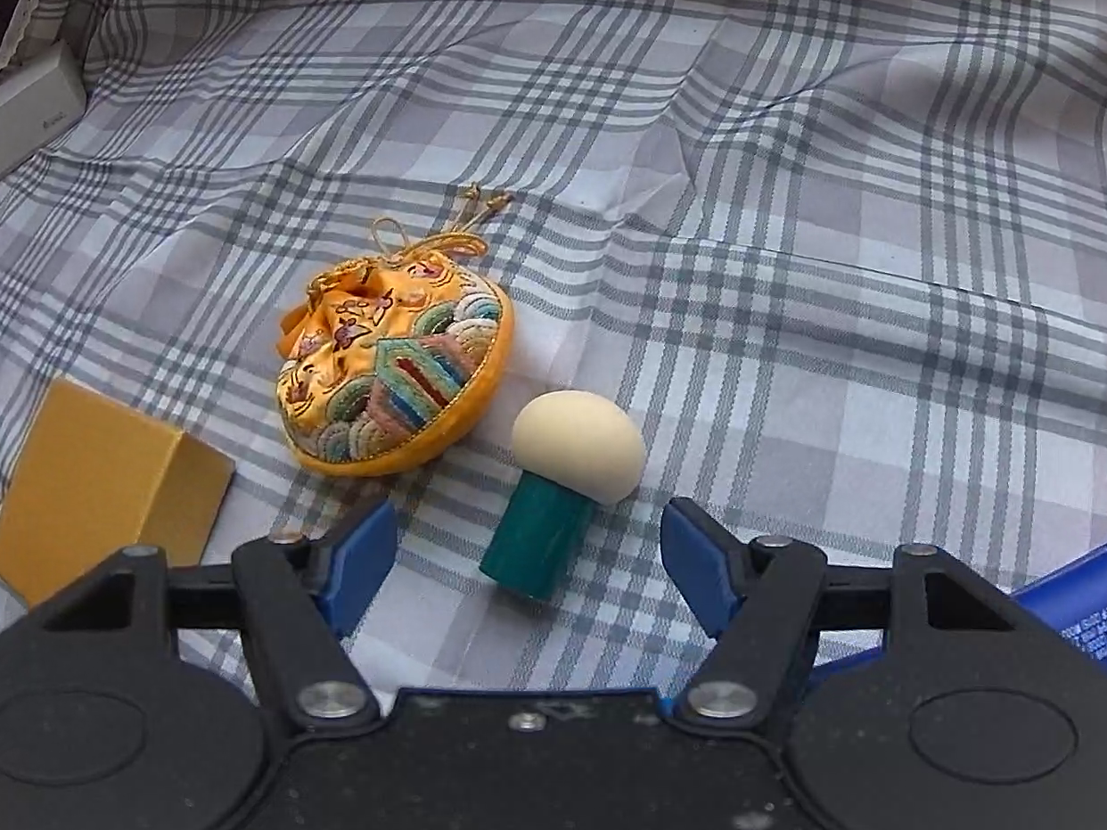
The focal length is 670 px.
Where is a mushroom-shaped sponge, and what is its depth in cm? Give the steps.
Location: (581, 454)
Endpoints: (528, 597), (596, 394)
Apparent span = √((596 - 528)² + (597 - 394)²) = 214 px
Real span ≈ 5.8 cm
Depth = focal length × real span / apparent span = 670 × 5.8 / 214 = 18.2 cm
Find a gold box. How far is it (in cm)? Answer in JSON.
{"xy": [105, 478], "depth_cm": 19.5}
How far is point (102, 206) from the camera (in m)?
0.337
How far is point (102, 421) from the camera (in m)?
0.206
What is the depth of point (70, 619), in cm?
6.5
